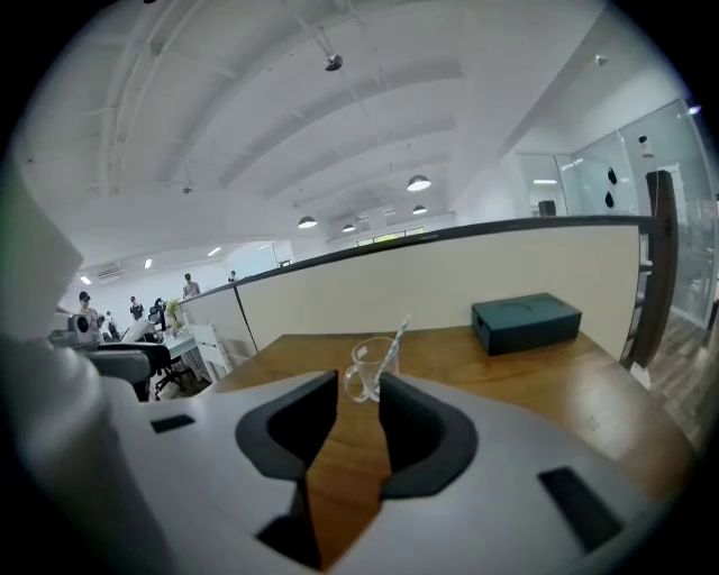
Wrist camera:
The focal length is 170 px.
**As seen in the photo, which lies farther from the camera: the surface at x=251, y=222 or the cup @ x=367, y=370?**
The surface at x=251, y=222.

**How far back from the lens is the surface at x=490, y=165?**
2.3 m.

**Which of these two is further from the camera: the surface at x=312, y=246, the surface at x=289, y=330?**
The surface at x=312, y=246.

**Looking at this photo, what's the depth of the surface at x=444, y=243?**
0.4 m.

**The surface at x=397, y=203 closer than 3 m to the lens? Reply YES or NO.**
NO.

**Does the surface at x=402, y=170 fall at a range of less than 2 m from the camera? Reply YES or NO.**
NO.

